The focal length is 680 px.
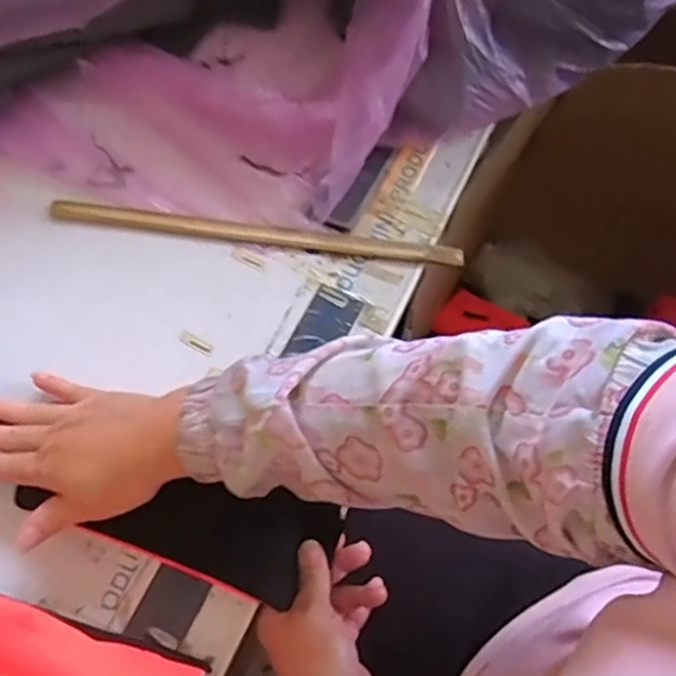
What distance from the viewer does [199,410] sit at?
39.4 centimetres

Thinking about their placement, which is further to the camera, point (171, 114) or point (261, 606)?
point (171, 114)

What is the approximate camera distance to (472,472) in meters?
0.316

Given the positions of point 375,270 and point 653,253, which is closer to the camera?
point 375,270

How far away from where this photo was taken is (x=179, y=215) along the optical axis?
560mm

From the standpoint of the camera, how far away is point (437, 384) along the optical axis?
328mm

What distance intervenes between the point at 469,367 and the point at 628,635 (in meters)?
0.127

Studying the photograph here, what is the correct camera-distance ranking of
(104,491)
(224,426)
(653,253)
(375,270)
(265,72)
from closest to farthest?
(224,426), (104,491), (375,270), (265,72), (653,253)

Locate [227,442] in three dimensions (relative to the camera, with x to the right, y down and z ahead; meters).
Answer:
(-0.061, 0.059, 0.380)

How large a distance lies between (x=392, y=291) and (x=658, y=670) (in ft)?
1.144

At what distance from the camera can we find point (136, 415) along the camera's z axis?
44.1 cm

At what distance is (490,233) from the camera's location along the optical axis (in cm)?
128.8

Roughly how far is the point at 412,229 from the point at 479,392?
0.283 m

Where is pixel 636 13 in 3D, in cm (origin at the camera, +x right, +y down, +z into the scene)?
(23.9, -25.9, 54.4)

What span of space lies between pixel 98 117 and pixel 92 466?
319 millimetres

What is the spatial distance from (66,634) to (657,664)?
1.137 ft

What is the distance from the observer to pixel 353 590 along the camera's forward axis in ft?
1.600

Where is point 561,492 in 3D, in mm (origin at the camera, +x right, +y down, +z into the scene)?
(89, 61, 270)

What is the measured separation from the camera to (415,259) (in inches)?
21.95

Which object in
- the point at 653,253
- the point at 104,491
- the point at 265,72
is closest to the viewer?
the point at 104,491

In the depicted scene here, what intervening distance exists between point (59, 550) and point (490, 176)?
952mm

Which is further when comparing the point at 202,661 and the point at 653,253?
the point at 653,253

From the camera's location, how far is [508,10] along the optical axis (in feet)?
1.791
